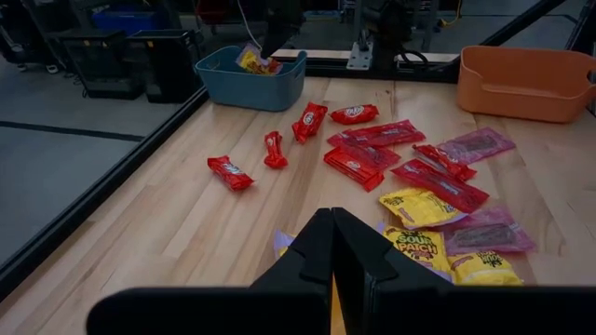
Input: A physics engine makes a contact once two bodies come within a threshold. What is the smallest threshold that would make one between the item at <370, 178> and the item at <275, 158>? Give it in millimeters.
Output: 56 mm
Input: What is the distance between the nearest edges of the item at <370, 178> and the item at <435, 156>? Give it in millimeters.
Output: 76 mm
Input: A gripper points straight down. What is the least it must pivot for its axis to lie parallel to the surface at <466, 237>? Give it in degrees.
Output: 88 deg
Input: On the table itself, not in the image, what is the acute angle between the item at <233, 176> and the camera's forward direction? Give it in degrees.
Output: 36 deg
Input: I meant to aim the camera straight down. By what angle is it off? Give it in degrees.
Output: 51 deg
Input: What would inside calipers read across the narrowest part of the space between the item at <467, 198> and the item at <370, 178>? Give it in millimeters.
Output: 14 mm
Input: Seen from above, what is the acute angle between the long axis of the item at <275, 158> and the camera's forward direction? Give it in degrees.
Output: 9 deg
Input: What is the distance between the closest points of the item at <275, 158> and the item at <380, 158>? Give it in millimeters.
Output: 88 mm
